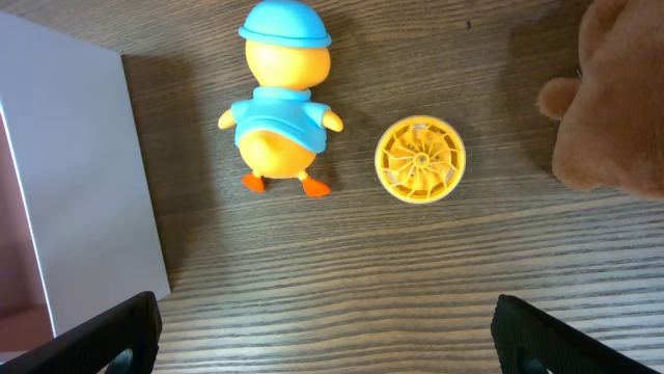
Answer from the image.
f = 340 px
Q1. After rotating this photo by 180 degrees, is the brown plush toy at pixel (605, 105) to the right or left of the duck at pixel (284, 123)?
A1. left

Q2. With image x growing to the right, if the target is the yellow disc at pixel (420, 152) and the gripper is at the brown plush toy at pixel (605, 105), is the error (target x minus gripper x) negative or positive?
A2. negative

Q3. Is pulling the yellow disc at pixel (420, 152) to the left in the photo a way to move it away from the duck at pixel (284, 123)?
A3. no

